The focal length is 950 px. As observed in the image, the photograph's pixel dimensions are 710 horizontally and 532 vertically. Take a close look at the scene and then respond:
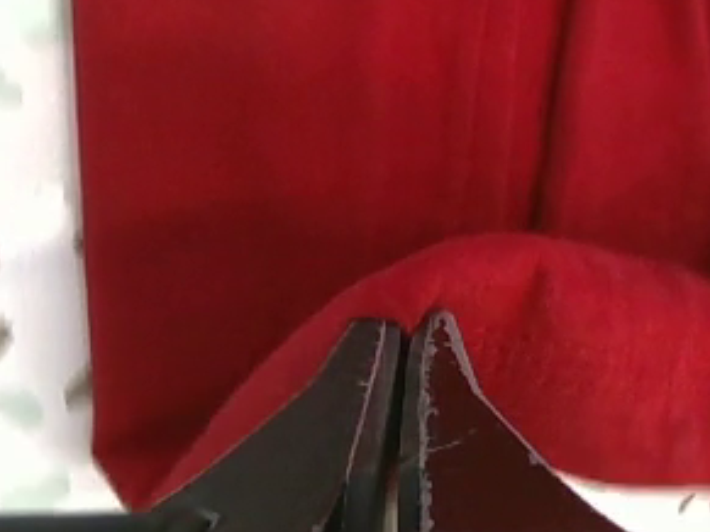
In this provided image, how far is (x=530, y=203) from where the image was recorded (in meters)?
0.263

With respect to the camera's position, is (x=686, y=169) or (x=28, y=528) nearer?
(x=28, y=528)

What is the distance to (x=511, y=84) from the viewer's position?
24.2 centimetres

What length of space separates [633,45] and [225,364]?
5.57 inches

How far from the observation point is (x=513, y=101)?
0.246 meters

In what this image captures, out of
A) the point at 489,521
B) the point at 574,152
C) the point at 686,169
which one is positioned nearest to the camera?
the point at 489,521

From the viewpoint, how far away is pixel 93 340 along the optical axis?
21.4cm

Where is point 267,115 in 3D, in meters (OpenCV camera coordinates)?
(-0.019, -0.034, 0.213)

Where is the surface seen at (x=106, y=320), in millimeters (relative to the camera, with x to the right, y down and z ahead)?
(-53, 11, 213)

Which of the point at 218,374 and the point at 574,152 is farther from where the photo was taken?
the point at 574,152

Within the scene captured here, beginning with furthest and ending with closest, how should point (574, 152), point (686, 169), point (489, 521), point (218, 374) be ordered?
point (686, 169) > point (574, 152) > point (218, 374) > point (489, 521)

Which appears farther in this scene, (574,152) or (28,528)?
(574,152)

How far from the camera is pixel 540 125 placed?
25.6 centimetres

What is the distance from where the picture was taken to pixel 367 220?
0.769ft

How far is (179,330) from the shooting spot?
0.220 metres

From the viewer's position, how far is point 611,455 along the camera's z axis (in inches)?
9.66

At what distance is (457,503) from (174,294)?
0.147m

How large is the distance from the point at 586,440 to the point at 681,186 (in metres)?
0.096

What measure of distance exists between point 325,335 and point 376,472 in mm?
102

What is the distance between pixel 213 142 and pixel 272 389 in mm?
58

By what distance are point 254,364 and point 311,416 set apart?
0.130m

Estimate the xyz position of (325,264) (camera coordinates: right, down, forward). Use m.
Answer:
(-0.007, -0.001, 0.233)

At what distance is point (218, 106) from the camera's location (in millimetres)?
208
